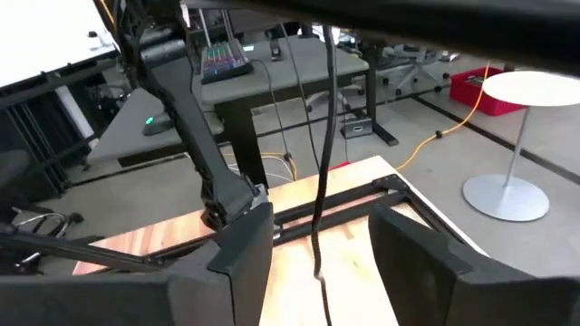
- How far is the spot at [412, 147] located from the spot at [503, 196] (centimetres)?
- About 69.8cm, straight-line.
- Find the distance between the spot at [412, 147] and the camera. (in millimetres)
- Roughly 2167mm.
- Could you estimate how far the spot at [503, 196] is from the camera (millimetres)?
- It's about 1602mm away.
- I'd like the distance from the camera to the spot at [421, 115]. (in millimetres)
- Maybe 2537mm.
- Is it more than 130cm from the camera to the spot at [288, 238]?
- no
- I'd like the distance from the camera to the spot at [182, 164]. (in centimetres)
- Close to 246.1cm.
